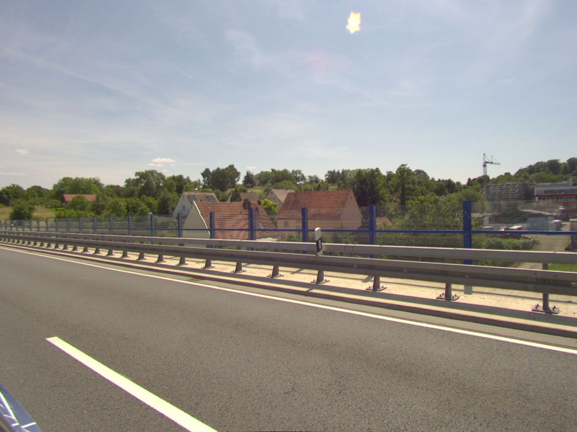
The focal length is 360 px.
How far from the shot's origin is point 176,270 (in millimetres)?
10364

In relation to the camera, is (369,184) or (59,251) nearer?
(59,251)

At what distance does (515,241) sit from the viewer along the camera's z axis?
58113 millimetres

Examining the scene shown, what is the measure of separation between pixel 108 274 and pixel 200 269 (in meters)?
2.71

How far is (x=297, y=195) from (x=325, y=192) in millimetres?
6960

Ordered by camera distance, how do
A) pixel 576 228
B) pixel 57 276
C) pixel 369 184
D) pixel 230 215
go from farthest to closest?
pixel 369 184 → pixel 230 215 → pixel 57 276 → pixel 576 228

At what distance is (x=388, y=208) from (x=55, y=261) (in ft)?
239

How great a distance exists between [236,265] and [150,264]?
3.96 meters

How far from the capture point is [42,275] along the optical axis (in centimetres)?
1028

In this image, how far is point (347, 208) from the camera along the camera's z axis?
6717 cm

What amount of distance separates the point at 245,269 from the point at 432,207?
33582 millimetres

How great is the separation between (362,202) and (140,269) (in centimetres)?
6922

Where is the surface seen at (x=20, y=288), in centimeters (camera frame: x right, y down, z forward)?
(-621, 164, 829)

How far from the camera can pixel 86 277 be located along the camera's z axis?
1007 cm

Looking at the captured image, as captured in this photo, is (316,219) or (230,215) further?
(316,219)

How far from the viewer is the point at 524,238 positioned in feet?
229

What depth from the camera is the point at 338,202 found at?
223 feet

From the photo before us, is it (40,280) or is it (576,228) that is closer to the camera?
(576,228)

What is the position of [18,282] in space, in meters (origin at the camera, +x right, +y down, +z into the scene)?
(-6.99, 1.67, 9.26)

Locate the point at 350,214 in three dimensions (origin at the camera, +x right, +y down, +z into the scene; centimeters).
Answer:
(1172, -25, 6797)

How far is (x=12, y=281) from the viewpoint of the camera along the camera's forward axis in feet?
30.8

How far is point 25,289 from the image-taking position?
8244 millimetres

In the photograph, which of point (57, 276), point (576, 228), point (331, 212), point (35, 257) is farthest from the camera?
point (331, 212)
